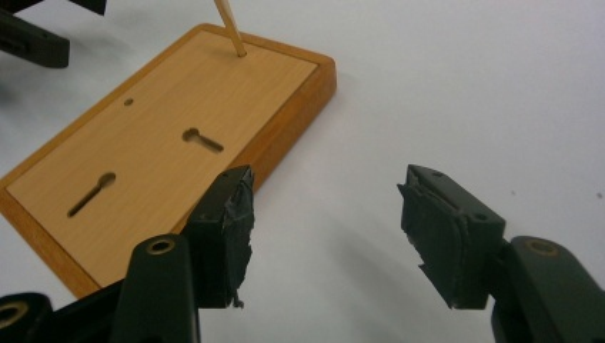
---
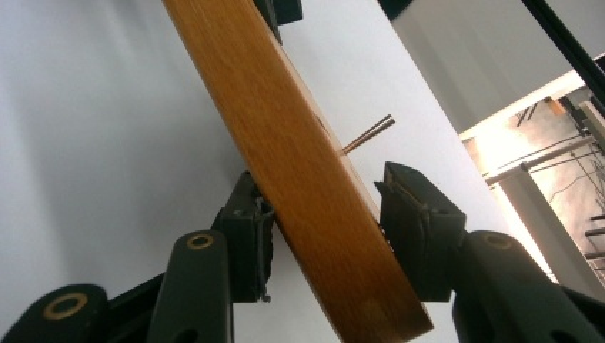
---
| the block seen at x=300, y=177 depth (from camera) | 81 millimeters |
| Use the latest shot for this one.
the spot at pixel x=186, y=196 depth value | 167 millimeters |
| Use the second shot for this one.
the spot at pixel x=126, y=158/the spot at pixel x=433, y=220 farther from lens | the spot at pixel x=126, y=158 |
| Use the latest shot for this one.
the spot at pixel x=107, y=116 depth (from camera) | 161 millimeters |
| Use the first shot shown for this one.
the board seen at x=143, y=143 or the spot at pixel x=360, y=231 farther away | the board seen at x=143, y=143 |
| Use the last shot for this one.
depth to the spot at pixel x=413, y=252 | 78 millimeters |
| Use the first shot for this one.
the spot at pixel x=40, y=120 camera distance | 227 millimeters |
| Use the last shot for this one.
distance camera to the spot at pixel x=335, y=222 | 79 millimeters |
